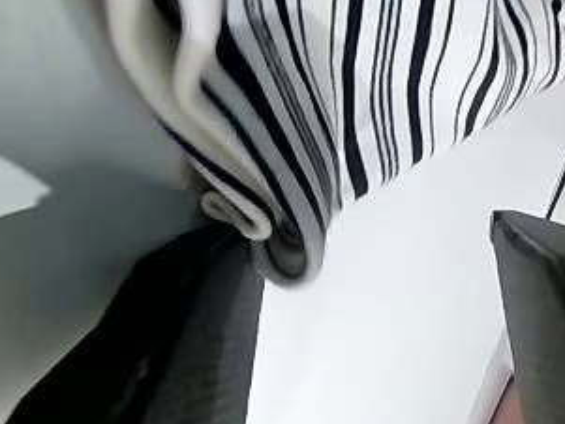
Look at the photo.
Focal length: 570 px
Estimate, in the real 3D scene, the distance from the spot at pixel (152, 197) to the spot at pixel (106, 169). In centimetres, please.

0.8 cm

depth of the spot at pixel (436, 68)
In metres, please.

0.109 m

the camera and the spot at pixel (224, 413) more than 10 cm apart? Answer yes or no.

No

